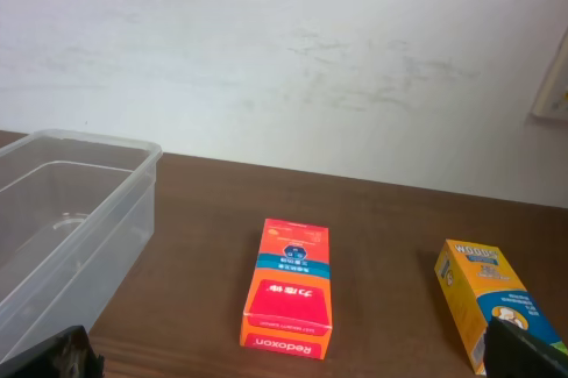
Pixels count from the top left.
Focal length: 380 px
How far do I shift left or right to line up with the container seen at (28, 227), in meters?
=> 0.253 meters left
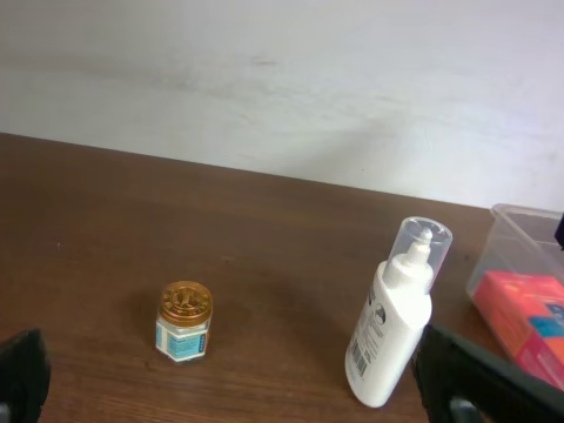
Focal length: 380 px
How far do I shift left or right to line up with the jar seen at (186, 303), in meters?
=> 0.035 meters left
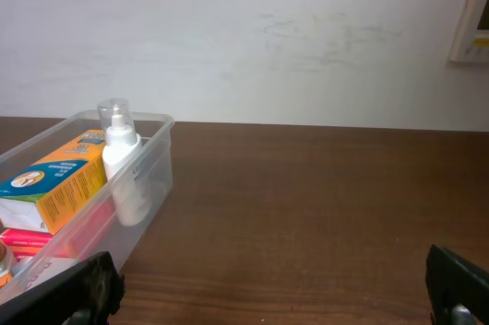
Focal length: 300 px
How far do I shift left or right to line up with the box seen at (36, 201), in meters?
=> 0.194 meters left
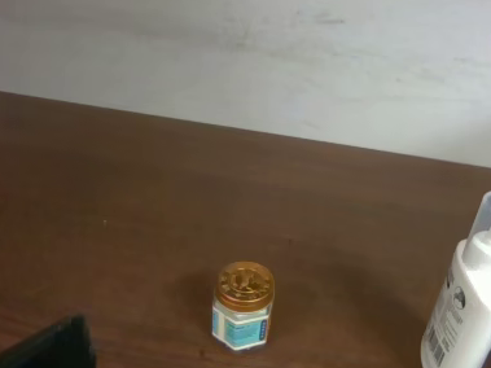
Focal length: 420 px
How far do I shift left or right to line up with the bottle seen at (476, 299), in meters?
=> 0.098 meters right
